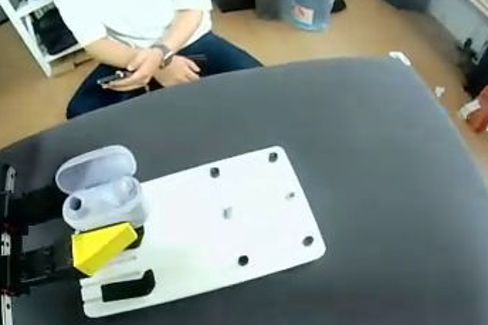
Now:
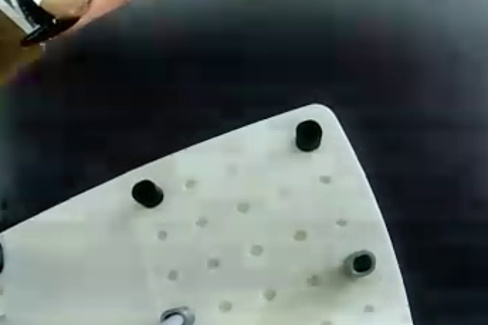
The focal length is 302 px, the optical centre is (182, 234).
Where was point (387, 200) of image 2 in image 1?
[302, 182]
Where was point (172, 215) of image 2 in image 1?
[223, 182]
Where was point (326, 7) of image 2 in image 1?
[288, 104]
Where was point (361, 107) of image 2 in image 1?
[295, 149]
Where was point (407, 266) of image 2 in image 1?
[311, 203]
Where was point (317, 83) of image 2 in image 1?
[278, 139]
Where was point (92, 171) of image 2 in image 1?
[183, 165]
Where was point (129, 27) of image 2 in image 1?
[193, 99]
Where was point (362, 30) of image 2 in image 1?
[302, 116]
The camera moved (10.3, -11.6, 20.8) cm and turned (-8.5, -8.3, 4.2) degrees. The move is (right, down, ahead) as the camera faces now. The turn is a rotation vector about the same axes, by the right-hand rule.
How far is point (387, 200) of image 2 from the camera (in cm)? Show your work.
Match in image 1: (302, 182)
Lens distortion: too large to triangulate
Depth by eye ≈ 11.6 cm
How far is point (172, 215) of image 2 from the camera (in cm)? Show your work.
Match in image 1: (223, 182)
Lens distortion: small
Corrected for the turn = (223, 182) rotated by (8.5, 8.3, -4.2) degrees = (265, 127)
Disparity in x = 265 - 172 = 93 px
Pixels from centre = 265 - 182 = 83 px
Depth = (focal length × move right - pixels from centre × move ahead) / disparity = (302 × 10.3 - 83 × 20.8) / 93 = (3110.6 - 1726.4) / 93 = 1384.2 / 93 = 14.9 cm
